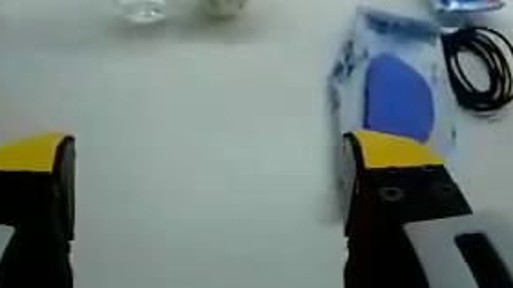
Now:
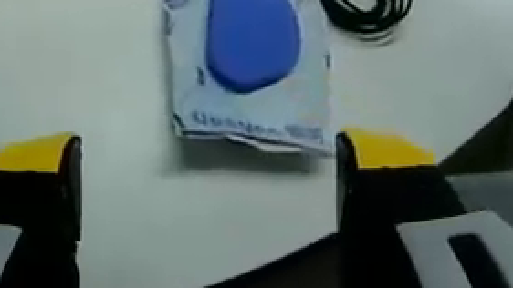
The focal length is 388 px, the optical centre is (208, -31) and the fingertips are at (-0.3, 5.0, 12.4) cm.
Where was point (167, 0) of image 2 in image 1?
[333, 77]
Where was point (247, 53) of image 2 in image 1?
[395, 127]
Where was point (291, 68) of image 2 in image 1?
[426, 141]
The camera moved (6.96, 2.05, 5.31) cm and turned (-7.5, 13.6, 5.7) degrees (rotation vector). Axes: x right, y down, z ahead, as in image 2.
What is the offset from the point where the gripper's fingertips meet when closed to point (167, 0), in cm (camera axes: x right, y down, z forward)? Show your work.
Same point in image 1: (333, 77)
Lens distortion: too large to triangulate
Depth by eye ≈ 29.9 cm
Right of the camera = (x − centre x) × depth / focal length = (167 − 208) × 29.9 / 388 = -3.2 cm
Down from the camera = (y − centre y) × depth / focal length = (0 − (-31)) × 29.9 / 388 = 2.4 cm
From the fingertips = (right, down, depth) − fingertips = (-3.2, 2.4, 29.9) − (-0.3, 5.0, 12.4) = (-2.9, -2.6, 17.5) cm
If I closed now, would that point be between the fingertips? no
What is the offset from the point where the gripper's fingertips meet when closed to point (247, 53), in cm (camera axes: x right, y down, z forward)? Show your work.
Same point in image 1: (395, 127)
Lens distortion: too large to triangulate
Depth by eye ≈ 27.4 cm
Right of the camera ≈ 2.8 cm
Down from the camera ≈ 6.1 cm
From the fingertips = (right, down, depth) − fingertips = (2.8, 6.1, 27.4) − (-0.3, 5.0, 12.4) = (3.1, 1.1, 15.0) cm
If I closed now, would that point be between the fingertips? no
